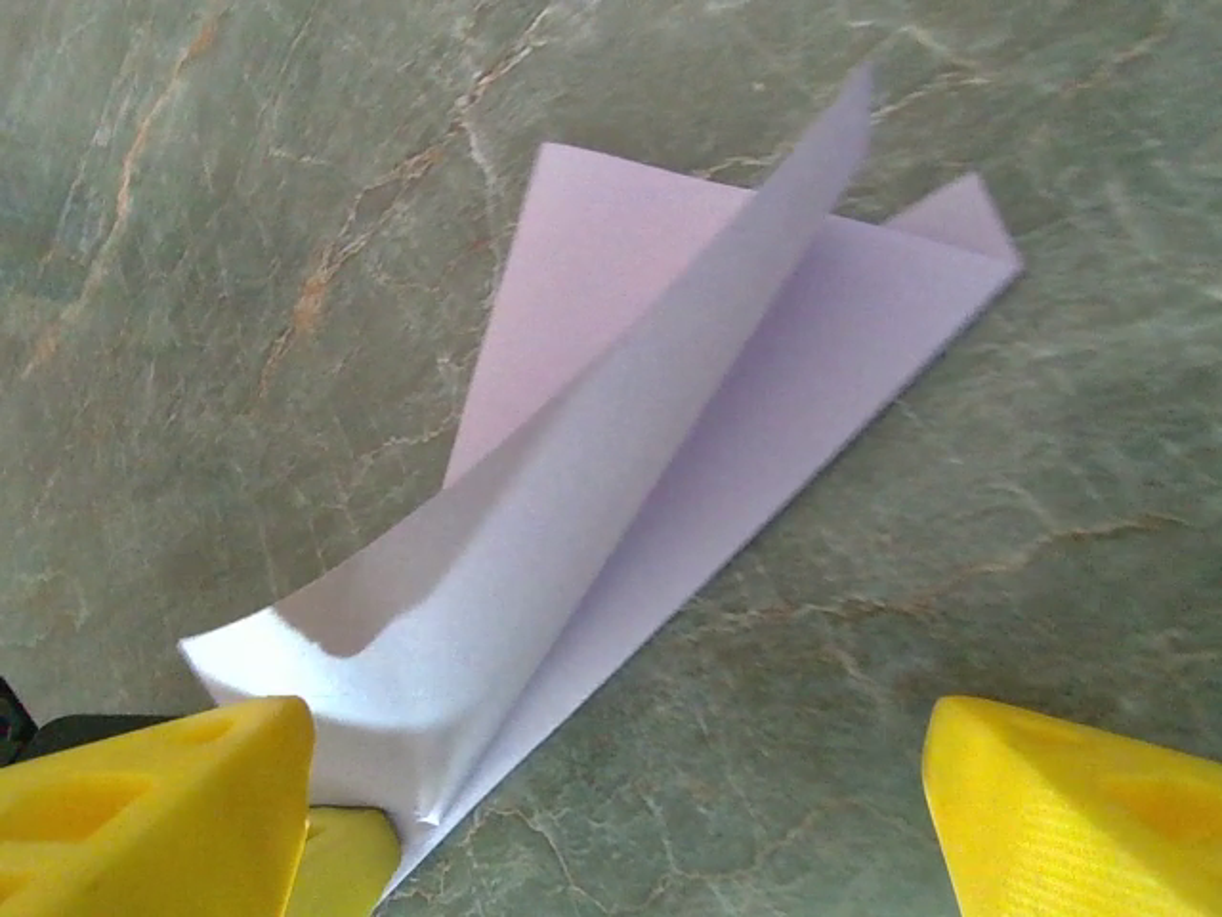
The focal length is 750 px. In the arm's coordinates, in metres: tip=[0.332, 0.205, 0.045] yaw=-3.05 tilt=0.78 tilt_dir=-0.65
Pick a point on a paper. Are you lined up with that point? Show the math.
Paper: at (697, 339)
Where the gripper would land if lowered vertically: (730, 683)
Gap right in the picture ≈ 0.000 m
Gap up in the picture ≈ 0.052 m
Picture right, in the arm's axes = (cos(yaw), sin(yaw)) = (cos(-3.05), sin(-3.05)) = (-0.996, -0.091)
Picture up, in the arm's axes = (-sin(yaw), cos(yaw)) = (0.091, -0.996)
Move = gap right × picture right + gap up × picture up = 0.000 × (-0.996, -0.091) + 0.052 × (0.091, -0.996) = (0.005, -0.052) m
Goal = tip + move = (0.332, 0.205) + (0.005, -0.052) = (0.337, 0.153) m
Length of the move = √(0.005² + (-0.052)²) = 0.052 m
Lined up (within 0.02 m)? 0.052 ≥ 0.02, so no
